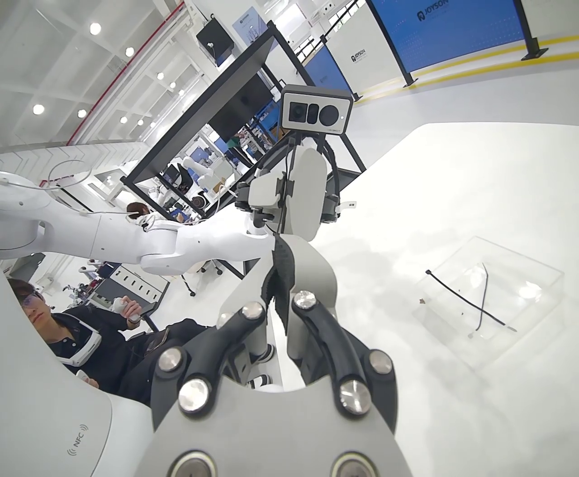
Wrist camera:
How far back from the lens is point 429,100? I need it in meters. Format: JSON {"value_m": 1.82}
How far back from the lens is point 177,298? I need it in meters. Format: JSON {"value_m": 2.54}
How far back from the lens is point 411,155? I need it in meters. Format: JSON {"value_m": 0.50}
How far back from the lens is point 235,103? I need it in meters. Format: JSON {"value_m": 2.42}
